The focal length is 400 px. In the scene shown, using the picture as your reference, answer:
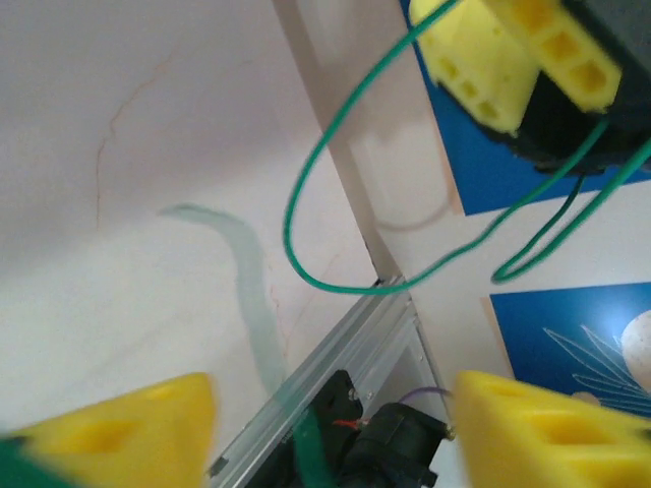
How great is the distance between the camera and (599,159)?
14.1cm

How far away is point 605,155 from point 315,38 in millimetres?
503

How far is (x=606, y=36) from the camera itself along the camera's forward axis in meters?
0.096

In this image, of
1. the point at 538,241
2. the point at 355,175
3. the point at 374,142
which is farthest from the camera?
the point at 355,175

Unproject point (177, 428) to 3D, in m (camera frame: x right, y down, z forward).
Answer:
(-0.028, 0.035, 0.074)

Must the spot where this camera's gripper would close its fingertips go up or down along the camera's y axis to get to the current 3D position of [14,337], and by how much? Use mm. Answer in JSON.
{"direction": "down", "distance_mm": 24}

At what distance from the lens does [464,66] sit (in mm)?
148

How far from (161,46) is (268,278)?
240mm

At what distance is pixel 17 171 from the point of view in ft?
0.854

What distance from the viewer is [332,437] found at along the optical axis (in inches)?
15.22

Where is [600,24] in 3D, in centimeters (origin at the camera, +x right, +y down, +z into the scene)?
(6.6, -5.3, 9.5)

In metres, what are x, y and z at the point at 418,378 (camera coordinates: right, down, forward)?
(0.148, 0.217, 0.641)

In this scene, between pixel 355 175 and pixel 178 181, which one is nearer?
pixel 178 181

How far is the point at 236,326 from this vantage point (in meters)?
0.378

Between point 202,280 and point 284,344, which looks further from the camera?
point 284,344

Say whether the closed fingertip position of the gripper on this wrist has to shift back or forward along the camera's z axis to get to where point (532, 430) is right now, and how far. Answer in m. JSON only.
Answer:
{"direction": "back", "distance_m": 0.028}

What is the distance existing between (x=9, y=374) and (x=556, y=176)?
0.320 meters

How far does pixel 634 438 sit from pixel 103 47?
0.390m

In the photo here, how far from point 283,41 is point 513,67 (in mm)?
414

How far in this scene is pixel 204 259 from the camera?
1.189 ft

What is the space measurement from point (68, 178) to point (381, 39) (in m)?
0.407

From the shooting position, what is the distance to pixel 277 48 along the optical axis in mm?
487

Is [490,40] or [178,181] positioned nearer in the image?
[490,40]

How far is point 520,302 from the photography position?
565mm

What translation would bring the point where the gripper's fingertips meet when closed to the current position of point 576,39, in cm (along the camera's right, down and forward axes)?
(6.3, -8.8, 0.9)

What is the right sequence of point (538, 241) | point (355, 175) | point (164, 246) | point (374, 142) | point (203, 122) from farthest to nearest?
point (355, 175) → point (374, 142) → point (538, 241) → point (203, 122) → point (164, 246)

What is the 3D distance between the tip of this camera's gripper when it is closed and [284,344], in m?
0.341
